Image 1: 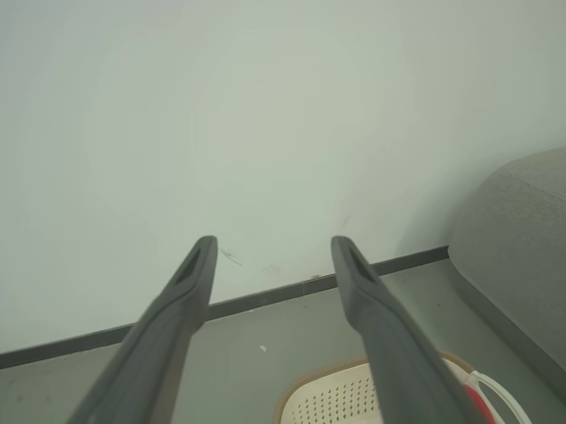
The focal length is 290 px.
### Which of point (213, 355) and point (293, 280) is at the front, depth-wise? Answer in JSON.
{"result": "point (213, 355)"}

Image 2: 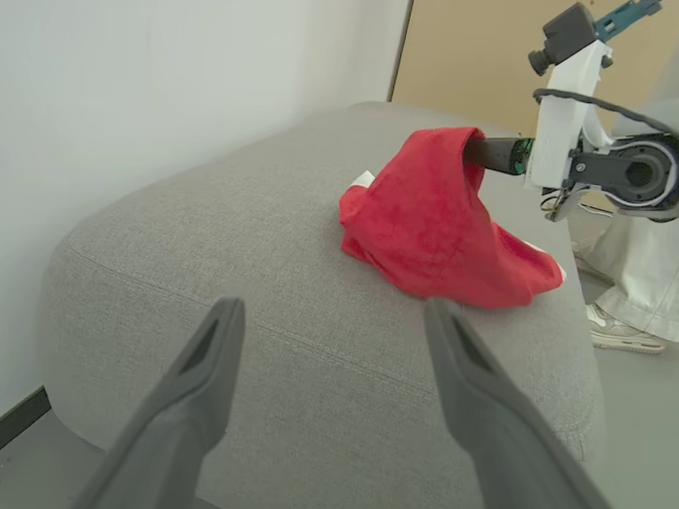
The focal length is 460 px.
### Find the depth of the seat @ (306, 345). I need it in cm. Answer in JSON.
{"result_cm": 37.2}

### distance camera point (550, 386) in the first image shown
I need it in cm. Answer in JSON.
{"result_cm": 49.5}

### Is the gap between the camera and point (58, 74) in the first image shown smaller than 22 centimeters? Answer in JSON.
{"result": false}

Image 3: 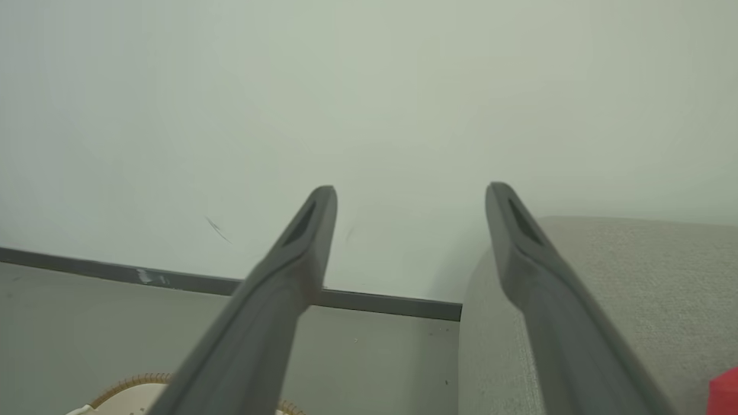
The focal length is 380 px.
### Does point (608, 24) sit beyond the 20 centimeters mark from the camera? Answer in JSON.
{"result": true}

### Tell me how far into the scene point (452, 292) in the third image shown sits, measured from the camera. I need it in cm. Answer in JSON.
{"result_cm": 69.9}

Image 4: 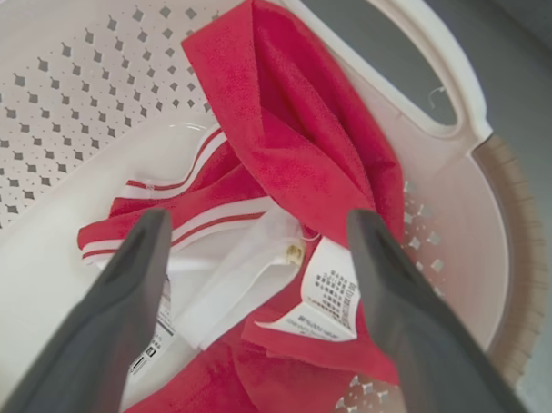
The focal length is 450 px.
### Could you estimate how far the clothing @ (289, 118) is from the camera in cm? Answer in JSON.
{"result_cm": 18.4}

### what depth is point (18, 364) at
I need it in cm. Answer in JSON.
{"result_cm": 26.8}

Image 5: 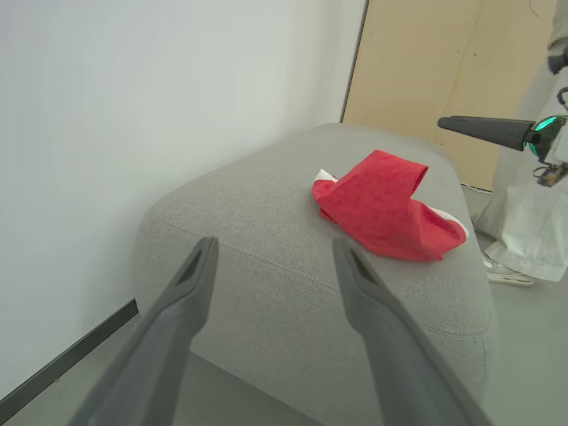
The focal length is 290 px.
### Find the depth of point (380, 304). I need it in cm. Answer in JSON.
{"result_cm": 8.0}

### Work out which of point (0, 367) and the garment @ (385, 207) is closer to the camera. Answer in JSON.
{"result": "garment @ (385, 207)"}

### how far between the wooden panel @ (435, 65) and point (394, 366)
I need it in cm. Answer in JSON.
{"result_cm": 196.8}

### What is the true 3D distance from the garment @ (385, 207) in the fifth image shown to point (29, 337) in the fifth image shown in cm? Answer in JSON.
{"result_cm": 58.6}

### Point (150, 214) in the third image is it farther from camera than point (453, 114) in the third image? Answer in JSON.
{"result": true}

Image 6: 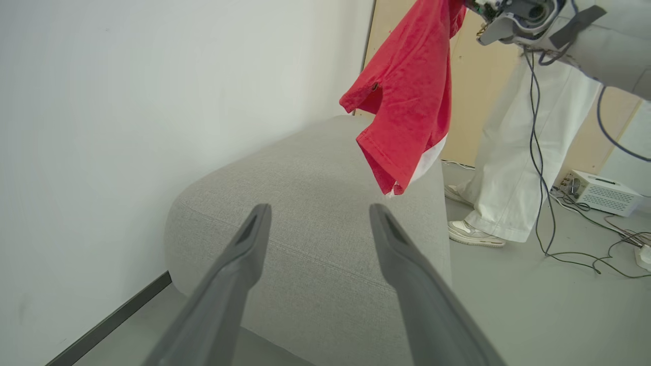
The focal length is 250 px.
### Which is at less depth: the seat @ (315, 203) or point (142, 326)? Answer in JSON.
{"result": "seat @ (315, 203)"}

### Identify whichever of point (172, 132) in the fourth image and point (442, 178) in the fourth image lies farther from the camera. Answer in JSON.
{"result": "point (172, 132) in the fourth image"}

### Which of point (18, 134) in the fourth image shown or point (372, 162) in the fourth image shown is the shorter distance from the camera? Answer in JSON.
{"result": "point (372, 162) in the fourth image shown"}

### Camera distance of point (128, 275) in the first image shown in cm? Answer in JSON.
{"result_cm": 57.4}

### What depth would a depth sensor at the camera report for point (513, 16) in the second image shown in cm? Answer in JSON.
{"result_cm": 174.3}

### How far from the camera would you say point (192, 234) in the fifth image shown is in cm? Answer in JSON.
{"result_cm": 42.6}

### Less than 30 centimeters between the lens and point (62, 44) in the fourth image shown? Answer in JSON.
{"result": true}

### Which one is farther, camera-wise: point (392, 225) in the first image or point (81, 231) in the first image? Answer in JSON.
{"result": "point (392, 225) in the first image"}

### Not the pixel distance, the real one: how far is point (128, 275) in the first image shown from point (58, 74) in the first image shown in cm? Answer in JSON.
{"result_cm": 37.5}

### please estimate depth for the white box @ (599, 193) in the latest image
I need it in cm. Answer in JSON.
{"result_cm": 151.5}

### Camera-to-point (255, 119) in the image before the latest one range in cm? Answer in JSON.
{"result_cm": 87.2}

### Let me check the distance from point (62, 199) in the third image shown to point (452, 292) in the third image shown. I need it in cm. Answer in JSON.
{"result_cm": 79.3}

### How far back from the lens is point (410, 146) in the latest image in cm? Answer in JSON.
{"result_cm": 36.0}

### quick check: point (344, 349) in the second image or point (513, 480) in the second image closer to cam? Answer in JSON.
{"result": "point (513, 480) in the second image"}

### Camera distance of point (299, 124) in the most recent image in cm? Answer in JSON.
{"result_cm": 115.1}

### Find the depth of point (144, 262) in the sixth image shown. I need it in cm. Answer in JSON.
{"result_cm": 58.6}

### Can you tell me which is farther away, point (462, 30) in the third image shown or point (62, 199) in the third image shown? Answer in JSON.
{"result": "point (62, 199) in the third image shown"}

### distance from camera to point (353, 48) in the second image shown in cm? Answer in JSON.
{"result_cm": 129.6}

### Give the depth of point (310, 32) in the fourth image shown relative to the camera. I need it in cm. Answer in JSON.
{"result_cm": 17.3}

